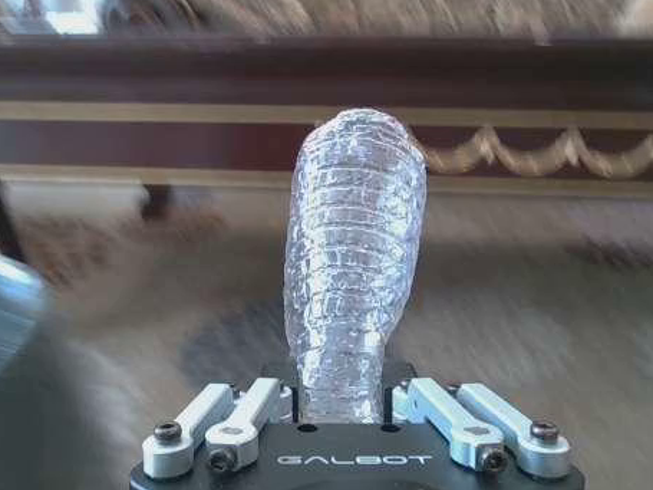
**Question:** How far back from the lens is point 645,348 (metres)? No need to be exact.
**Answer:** The depth is 0.97 metres.

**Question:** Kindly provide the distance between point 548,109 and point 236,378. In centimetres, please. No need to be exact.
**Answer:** Roughly 59 centimetres in a straight line.

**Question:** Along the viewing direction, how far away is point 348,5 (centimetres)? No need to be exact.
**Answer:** Close to 230 centimetres.

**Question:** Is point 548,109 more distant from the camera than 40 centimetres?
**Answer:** Yes.

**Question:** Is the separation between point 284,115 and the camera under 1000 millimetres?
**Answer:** Yes.

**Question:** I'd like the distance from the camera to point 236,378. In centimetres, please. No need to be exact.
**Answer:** 88 centimetres or so.

